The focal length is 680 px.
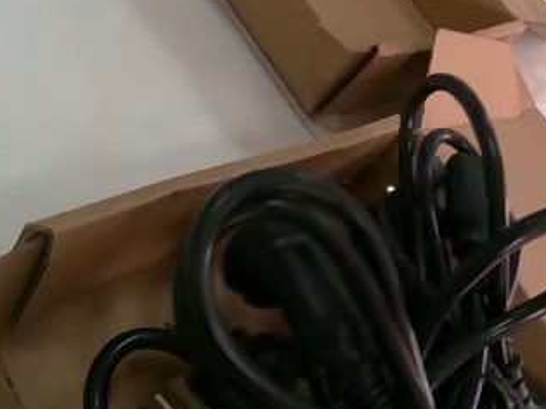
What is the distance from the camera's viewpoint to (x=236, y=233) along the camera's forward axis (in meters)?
0.177

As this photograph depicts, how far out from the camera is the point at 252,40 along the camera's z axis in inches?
13.94

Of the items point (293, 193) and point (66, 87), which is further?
point (66, 87)

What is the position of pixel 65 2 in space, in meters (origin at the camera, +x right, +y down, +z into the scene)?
(-0.089, -0.088, 0.302)

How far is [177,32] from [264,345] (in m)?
0.173

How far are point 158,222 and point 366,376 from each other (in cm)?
8.0

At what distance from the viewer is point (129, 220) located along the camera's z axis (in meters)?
0.197

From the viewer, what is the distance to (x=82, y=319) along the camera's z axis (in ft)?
0.739

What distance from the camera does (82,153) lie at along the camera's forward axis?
0.265 metres

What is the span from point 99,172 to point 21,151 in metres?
0.028

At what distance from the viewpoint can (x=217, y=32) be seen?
34.3 centimetres

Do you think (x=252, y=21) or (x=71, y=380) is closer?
(x=71, y=380)

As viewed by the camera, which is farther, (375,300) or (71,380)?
(71,380)

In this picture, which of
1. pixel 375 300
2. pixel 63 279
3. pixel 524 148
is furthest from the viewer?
pixel 524 148

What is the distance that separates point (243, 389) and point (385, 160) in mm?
164

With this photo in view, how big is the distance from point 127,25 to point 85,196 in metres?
0.097

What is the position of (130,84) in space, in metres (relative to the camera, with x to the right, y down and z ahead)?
(-0.060, -0.052, 0.296)

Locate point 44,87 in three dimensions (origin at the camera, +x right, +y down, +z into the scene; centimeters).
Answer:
(-8.8, -4.6, 27.3)

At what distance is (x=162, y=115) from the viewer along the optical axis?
0.970ft

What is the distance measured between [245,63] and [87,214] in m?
0.178

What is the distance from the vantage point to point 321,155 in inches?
10.08

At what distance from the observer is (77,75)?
0.931 ft

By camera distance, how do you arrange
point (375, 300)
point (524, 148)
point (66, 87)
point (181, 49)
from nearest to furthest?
point (375, 300) → point (66, 87) → point (181, 49) → point (524, 148)
